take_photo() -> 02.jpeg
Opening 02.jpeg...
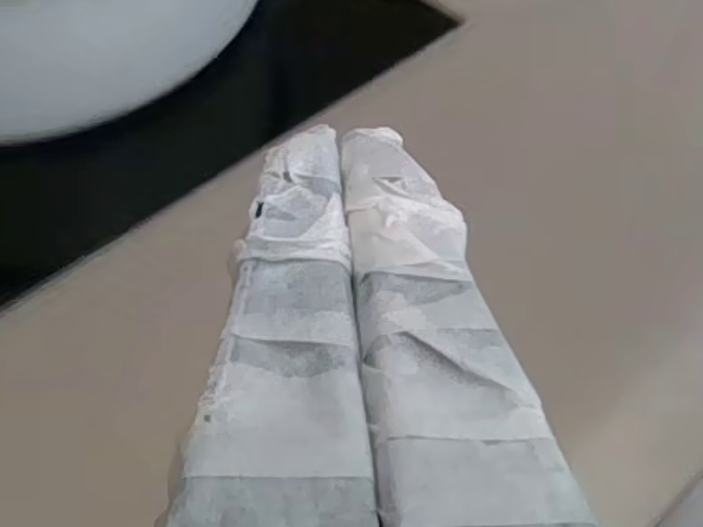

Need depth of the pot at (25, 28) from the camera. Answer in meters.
0.436 meters
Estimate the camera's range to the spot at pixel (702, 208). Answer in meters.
0.486 meters
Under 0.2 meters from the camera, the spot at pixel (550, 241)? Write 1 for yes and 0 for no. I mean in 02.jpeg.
0
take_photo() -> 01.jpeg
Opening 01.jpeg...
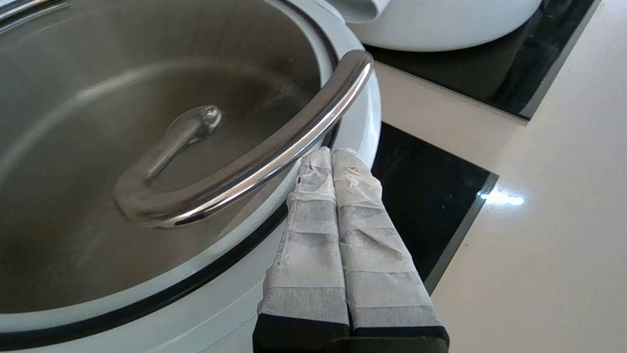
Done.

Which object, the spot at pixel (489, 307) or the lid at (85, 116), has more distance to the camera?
the lid at (85, 116)
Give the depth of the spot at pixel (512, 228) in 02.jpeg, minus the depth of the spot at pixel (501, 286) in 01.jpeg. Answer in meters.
0.205 meters
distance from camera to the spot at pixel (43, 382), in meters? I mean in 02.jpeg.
0.414 meters
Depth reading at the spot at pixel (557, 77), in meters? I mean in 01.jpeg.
0.405 meters
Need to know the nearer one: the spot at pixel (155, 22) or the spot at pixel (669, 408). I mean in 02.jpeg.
the spot at pixel (669, 408)
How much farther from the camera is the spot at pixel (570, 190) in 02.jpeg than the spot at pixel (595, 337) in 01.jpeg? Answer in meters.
0.243 meters
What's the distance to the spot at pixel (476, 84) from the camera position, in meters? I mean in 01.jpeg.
0.403 meters
